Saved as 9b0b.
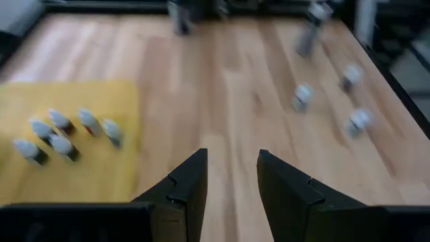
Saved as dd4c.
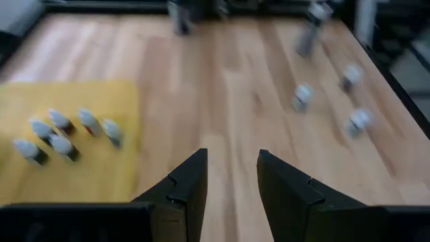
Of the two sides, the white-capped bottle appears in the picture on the left.
